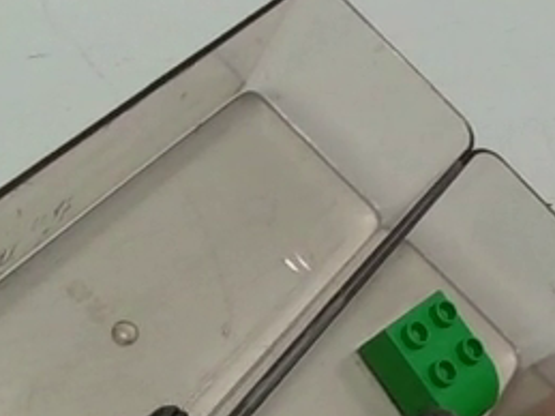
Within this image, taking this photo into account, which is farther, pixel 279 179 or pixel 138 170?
pixel 279 179

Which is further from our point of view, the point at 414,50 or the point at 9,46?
the point at 414,50

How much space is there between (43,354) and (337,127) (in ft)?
0.467

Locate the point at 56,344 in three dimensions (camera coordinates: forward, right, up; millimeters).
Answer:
(254, -66, -41)

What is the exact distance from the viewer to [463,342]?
0.286 m

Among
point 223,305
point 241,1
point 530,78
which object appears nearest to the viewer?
point 223,305

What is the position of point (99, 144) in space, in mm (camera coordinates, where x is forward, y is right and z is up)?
(237, -48, 17)

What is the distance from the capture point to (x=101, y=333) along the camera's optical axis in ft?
0.858

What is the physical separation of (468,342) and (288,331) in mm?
64

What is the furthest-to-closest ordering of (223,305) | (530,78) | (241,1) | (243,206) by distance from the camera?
(530,78), (241,1), (243,206), (223,305)

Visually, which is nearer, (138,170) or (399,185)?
(138,170)

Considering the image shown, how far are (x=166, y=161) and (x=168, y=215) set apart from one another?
0.021 metres

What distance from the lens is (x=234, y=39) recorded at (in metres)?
0.264

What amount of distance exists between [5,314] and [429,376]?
5.38 inches

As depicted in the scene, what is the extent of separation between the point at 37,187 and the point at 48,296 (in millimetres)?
52

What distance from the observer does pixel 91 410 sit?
248mm

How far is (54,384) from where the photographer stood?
0.812 ft

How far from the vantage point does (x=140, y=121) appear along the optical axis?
0.820 ft

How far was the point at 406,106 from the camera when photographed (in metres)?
0.297

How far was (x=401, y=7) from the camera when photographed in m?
0.403

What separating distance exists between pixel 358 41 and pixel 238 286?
0.301 ft

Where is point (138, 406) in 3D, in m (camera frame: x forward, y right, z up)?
(0.254, -0.043, -0.060)

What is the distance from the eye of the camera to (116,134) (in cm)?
24.1
